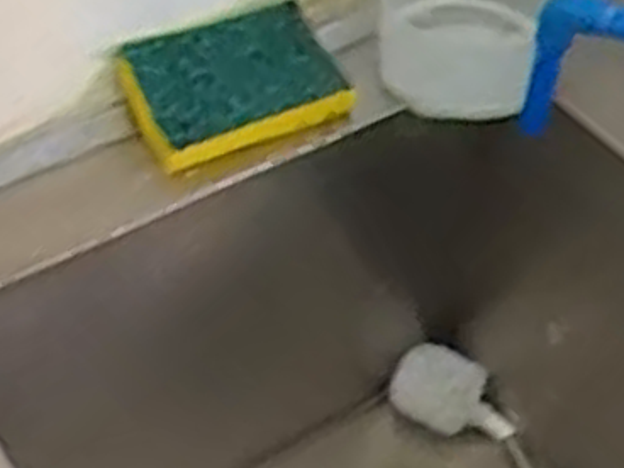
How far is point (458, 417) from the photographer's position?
1070mm

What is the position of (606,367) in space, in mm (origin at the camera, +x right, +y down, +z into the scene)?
(277, 125, 1121)

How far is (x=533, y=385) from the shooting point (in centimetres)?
111.9

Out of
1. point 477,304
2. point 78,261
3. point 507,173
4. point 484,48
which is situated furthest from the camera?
point 477,304

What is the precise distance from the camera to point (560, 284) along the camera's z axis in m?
1.068

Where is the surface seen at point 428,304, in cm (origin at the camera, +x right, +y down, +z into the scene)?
(10.1, 6.1, 103.5)

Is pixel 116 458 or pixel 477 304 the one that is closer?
pixel 116 458

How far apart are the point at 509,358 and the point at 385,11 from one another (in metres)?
0.390

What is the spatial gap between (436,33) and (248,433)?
1.189 ft

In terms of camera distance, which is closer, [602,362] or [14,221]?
[14,221]

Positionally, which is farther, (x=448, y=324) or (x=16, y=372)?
(x=448, y=324)

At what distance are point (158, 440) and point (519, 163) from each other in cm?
35.8

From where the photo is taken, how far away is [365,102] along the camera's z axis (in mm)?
811

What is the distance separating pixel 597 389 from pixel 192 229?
528mm

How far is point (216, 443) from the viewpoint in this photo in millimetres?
965

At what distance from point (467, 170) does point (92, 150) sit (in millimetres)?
302

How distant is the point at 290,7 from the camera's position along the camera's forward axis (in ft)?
2.713

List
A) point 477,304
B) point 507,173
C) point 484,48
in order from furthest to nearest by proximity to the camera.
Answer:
1. point 477,304
2. point 507,173
3. point 484,48

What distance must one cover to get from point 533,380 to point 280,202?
1.381 ft

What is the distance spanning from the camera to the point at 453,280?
102.9 centimetres

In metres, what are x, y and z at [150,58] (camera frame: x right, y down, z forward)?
(-0.105, -0.114, 0.776)

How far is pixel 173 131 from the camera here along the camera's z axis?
766 millimetres

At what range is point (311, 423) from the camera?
104.8 cm
